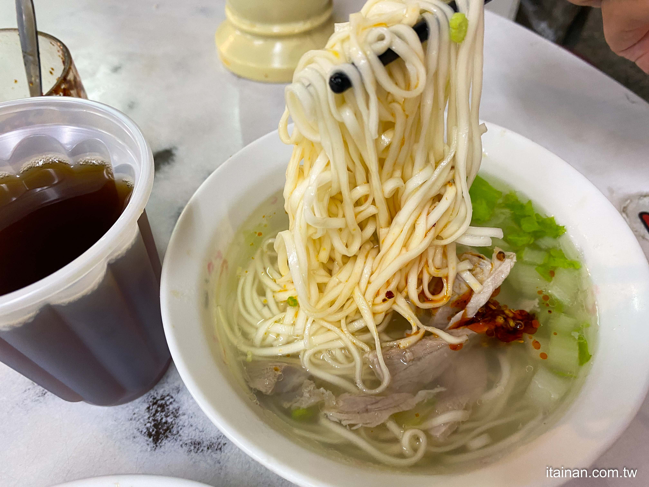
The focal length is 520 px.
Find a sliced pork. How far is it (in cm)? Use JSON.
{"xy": [372, 407], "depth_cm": 20.1}
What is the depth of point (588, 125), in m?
0.292
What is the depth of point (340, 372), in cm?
21.5
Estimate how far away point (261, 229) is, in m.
0.246
